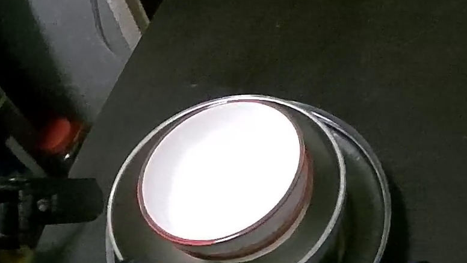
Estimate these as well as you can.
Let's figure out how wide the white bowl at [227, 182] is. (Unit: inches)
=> Probably around 3.4in.
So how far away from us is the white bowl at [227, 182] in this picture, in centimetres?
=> 21.0cm from the camera.
